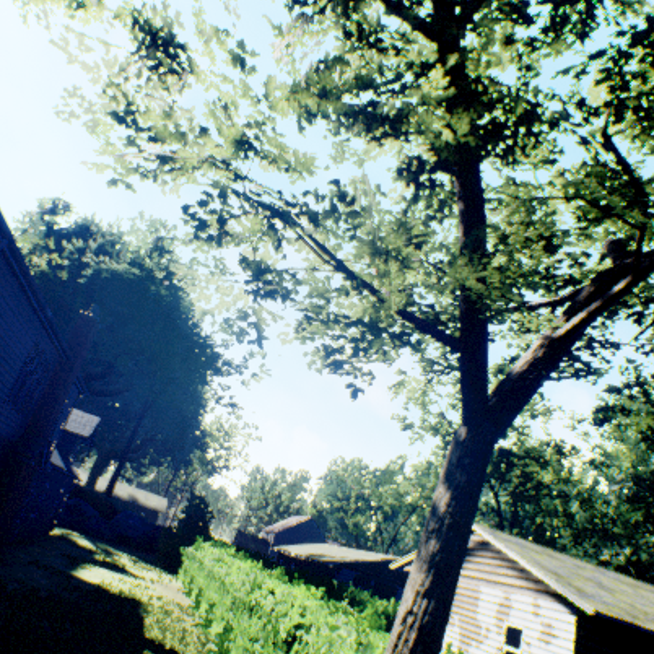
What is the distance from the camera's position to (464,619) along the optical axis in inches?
808

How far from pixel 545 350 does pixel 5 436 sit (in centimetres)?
1514

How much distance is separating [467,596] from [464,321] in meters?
18.5

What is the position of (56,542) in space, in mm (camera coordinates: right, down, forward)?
(-13849, 11029, 24711)

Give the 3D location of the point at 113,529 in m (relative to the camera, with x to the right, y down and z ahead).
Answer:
(-17.78, 16.82, 40.74)

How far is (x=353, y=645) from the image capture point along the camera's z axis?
742cm

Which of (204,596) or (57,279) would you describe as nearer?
(204,596)

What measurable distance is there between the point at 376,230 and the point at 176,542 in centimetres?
3184

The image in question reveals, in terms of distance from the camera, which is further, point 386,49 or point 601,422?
point 601,422

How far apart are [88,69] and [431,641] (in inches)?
283

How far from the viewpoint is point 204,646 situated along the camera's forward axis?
1360 cm

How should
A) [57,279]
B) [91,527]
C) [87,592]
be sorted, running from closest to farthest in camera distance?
1. [87,592]
2. [91,527]
3. [57,279]

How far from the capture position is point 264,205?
4.81 metres

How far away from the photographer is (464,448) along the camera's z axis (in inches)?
238

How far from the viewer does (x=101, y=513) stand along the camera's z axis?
136 feet

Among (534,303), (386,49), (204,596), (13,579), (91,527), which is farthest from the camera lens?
(91,527)

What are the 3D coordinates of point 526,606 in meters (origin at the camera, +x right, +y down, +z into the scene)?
(6.52, 9.31, 17.98)

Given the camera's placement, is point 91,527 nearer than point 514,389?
No

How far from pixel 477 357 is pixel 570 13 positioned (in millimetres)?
4016

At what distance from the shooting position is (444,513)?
226 inches

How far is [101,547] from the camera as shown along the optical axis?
2918cm

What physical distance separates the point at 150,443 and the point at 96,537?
123ft

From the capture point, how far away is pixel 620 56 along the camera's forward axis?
147 inches
